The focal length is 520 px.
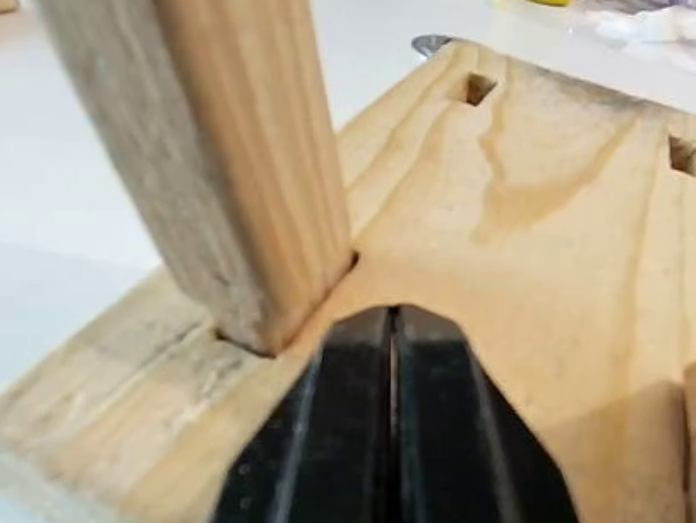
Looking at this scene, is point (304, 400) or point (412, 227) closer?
point (304, 400)

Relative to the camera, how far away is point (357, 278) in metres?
0.112

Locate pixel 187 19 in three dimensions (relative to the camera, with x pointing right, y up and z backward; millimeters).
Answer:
(-18, 26, -61)

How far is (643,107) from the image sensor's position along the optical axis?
0.733 feet

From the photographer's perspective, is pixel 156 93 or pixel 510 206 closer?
pixel 156 93

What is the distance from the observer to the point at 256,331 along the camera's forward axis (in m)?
0.092

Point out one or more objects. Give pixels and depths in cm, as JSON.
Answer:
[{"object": "seat board", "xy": [576, 261], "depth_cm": 12.7}]

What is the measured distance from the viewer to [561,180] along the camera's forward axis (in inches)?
6.13

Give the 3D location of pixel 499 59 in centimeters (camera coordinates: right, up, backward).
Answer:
(6.6, 8.7, -23.0)

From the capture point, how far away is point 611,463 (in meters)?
0.085

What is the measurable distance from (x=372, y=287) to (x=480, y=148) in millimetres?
75

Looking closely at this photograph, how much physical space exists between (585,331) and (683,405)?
23mm

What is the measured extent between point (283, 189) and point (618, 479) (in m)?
0.073

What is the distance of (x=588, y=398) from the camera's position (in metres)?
0.095

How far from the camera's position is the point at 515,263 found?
0.123 metres

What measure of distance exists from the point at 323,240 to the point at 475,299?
0.037m

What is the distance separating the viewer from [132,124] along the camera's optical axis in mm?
70

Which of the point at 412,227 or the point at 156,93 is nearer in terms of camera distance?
the point at 156,93
